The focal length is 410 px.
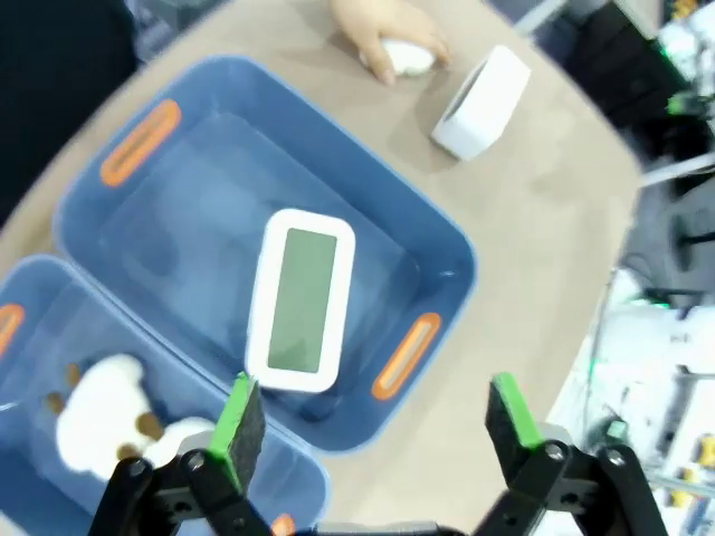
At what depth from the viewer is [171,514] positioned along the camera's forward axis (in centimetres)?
8.7

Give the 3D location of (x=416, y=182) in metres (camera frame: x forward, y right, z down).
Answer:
(0.406, 0.061, -0.094)

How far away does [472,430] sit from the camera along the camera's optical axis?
1.306 ft

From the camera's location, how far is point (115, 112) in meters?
0.322

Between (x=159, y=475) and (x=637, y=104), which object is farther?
(x=637, y=104)

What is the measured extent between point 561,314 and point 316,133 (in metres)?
0.356

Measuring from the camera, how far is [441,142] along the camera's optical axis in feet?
1.336

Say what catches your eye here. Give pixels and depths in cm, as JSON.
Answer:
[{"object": "basket", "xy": [201, 235], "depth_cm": 33.3}]

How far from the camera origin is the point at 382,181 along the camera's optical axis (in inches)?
12.30

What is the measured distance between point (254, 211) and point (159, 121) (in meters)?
0.117

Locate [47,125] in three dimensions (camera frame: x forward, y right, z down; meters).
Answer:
(0.302, -0.310, -0.149)

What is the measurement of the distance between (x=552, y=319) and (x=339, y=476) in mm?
302

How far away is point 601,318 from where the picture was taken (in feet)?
2.163

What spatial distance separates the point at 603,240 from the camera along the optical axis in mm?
493

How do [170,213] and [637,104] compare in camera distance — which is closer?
[170,213]

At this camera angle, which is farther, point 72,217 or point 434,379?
point 434,379

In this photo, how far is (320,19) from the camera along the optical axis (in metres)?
0.397

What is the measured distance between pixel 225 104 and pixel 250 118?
0.028 meters
